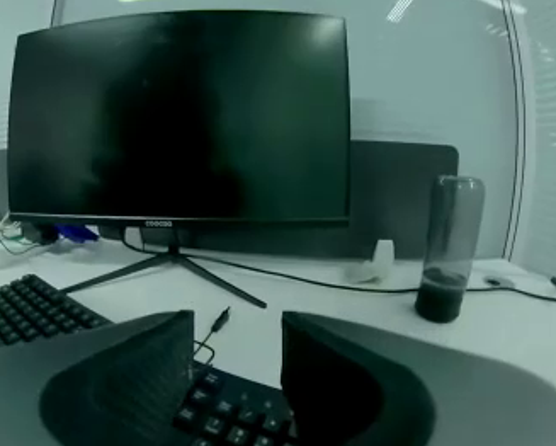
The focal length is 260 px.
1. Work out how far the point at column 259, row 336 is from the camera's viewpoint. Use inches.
12.4
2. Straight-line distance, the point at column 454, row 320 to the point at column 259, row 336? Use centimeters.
27.9
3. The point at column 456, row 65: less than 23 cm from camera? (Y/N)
N.
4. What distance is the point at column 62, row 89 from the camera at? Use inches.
11.5
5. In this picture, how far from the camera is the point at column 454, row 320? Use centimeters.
34.4
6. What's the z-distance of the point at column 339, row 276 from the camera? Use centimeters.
47.9
